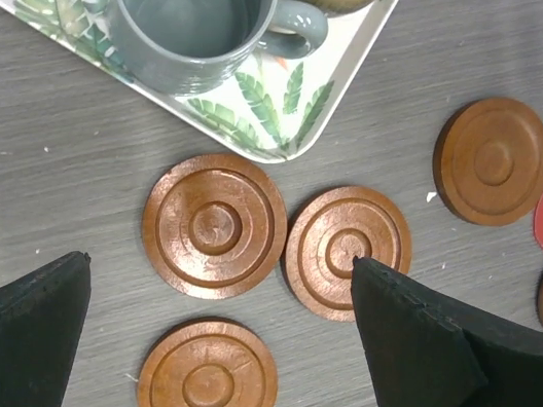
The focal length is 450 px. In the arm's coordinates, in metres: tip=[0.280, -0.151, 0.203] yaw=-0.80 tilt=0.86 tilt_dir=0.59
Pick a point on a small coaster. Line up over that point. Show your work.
Small coaster: pixel (207, 376)
Where the gripper would land: (172, 226)
Gap right in the picture ~ 0.026 m
Gap up in the picture ~ -0.118 m
Picture right, in the arm's axes = (cos(yaw), sin(yaw)) = (cos(-0.80), sin(-0.80)) = (0.697, -0.717)
Picture up, in the arm's axes = (-sin(yaw), cos(yaw)) = (0.717, 0.697)
Move = gap right * picture right + gap up * picture up = 0.026 * (0.697, -0.717) + (-0.118) * (0.717, 0.697) = (-0.066, -0.101) m
Target = tip + move = (0.280, -0.151) + (-0.066, -0.101) = (0.214, -0.252) m
Length of the move = sqrt((-0.066)**2 + (-0.101)**2) = 0.121 m
Lined up already (within 0.02 m)? 0.121 >= 0.02, so no
